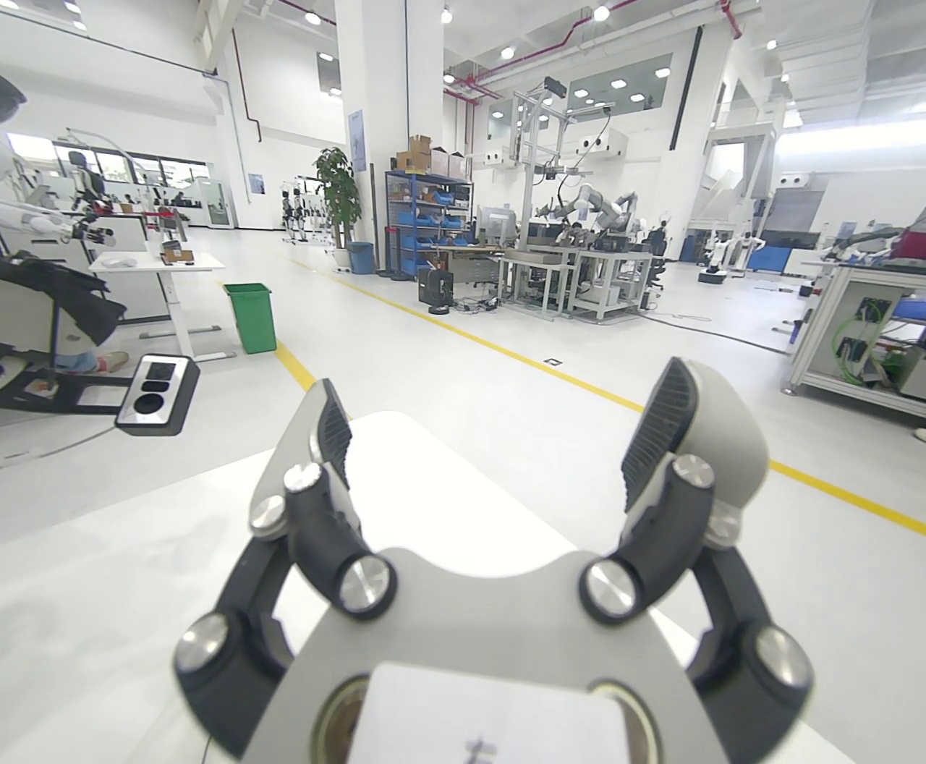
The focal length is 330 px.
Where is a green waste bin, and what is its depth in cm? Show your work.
Pixel: (252, 309)
Endpoints: (246, 283), (254, 353)
Apparent size = sqrt((254 - 246)^2 + (353 - 283)^2) = 70 px
True size: about 49.1 cm
Distance from the camera = focal length * true size / apparent size = 330 * 49.1 / 70 = 231.5 cm
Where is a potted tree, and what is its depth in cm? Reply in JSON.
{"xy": [336, 173], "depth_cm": 460.8}
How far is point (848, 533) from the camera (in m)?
1.269
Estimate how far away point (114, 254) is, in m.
2.029
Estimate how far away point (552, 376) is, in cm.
243.5
